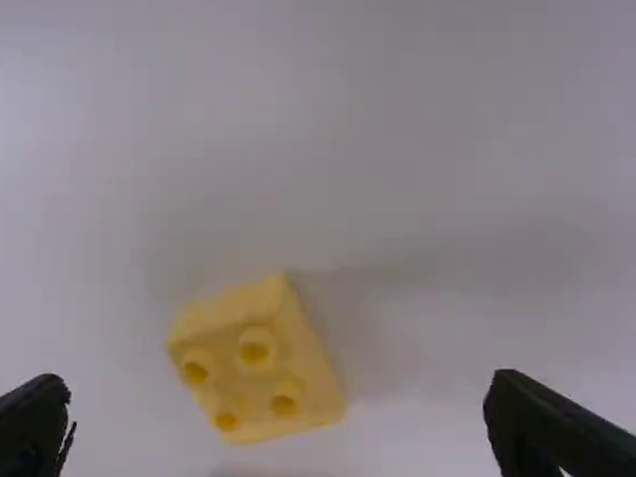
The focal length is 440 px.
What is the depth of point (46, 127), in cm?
11.1
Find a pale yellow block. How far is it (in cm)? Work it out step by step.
Pixel: (244, 347)
Endpoints: (220, 295), (285, 434)
Span in the image = √((285 − 220)² + (434 − 295)²) = 153 px
Real span ≈ 3.9 cm
Distance from the camera = focal length × real span / span in the image = 440 × 3.9 / 153 = 11.2 cm
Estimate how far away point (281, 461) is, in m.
0.147
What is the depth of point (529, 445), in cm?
8.0
